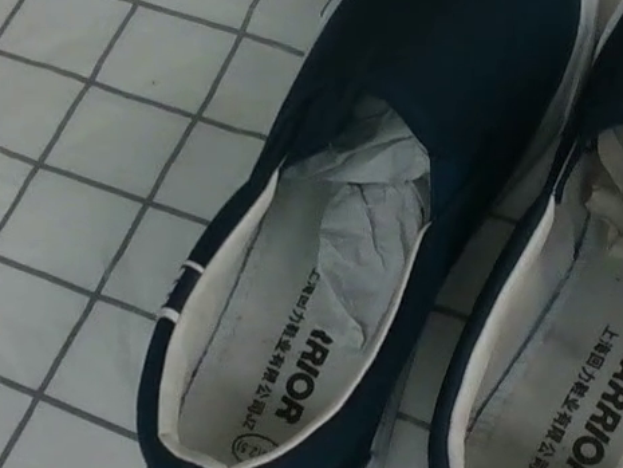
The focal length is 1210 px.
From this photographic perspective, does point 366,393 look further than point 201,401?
No

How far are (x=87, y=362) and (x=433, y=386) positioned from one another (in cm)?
11.9

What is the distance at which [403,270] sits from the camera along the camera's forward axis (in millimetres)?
349

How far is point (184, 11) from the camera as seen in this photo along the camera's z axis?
1.591 ft

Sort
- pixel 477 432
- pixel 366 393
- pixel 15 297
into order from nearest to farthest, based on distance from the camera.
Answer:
pixel 366 393 → pixel 477 432 → pixel 15 297

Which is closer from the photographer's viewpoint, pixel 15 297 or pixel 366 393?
pixel 366 393

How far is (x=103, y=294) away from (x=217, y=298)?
0.079 m

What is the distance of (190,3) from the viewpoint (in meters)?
0.487

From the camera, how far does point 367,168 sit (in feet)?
1.222

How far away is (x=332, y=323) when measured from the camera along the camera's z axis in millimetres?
382

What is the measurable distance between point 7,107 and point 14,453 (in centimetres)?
14.2

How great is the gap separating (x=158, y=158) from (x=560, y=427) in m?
0.180

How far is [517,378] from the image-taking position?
0.374 meters

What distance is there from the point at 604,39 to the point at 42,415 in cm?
22.8

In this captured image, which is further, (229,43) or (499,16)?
(229,43)

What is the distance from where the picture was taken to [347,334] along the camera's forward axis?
0.379 m

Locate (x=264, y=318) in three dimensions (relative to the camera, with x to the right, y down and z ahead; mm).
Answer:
(-15, 27, 392)

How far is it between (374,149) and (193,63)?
0.423ft

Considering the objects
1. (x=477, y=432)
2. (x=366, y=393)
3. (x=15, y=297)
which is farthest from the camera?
(x=15, y=297)

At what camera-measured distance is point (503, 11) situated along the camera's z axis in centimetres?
38.7

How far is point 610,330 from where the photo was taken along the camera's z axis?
1.236 ft

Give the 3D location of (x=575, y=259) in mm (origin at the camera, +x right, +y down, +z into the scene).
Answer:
(84, 8, 389)

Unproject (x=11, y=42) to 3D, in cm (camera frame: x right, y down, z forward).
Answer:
(-12.2, -7.8, 49.1)
